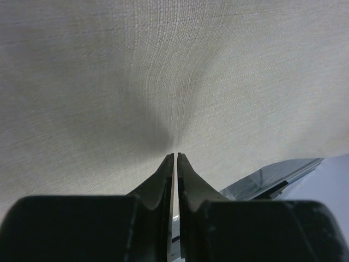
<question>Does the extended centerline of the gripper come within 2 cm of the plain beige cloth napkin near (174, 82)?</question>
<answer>no</answer>
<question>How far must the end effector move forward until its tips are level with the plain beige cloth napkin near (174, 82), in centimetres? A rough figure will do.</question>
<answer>2</answer>
